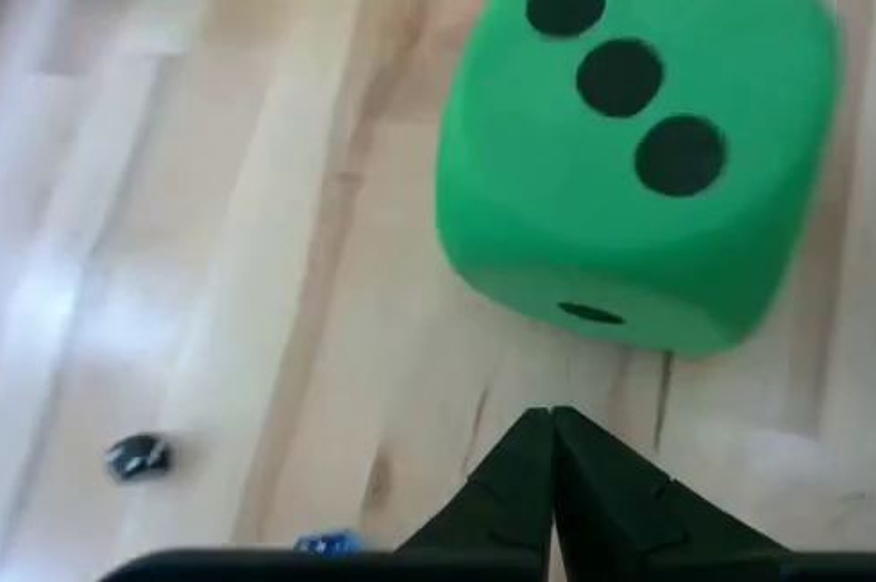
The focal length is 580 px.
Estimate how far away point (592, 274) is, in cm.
11.6
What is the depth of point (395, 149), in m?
0.216
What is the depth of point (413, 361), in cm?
19.5
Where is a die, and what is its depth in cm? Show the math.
Location: (637, 170)
Opposite edges: (437, 178), (816, 178)
Size in the image = 816 - 437 = 379 px
Actual size ~ 7.6 cm
Distance from the camera = focal length * actual size / size in the image = 580 * 7.6 / 379 = 11.6 cm
